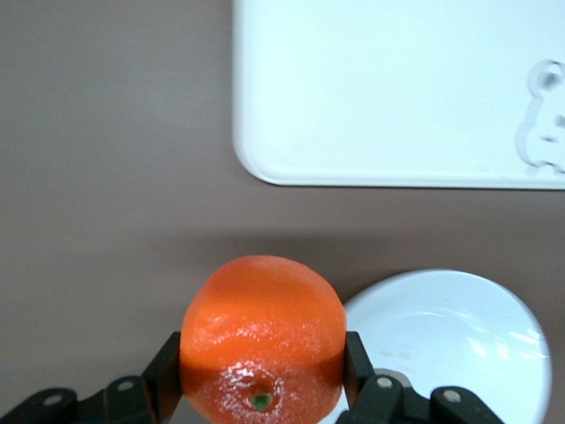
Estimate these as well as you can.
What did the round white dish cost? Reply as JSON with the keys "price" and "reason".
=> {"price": null, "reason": "The photo doesn't show what the dish cost."}
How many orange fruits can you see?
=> Just one
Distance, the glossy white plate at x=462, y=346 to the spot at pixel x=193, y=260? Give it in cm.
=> 25.8 cm
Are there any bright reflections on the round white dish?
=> Yes, on its right side
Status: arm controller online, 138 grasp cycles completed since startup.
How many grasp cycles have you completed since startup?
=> I have completed 138 grasp cycles since startup.
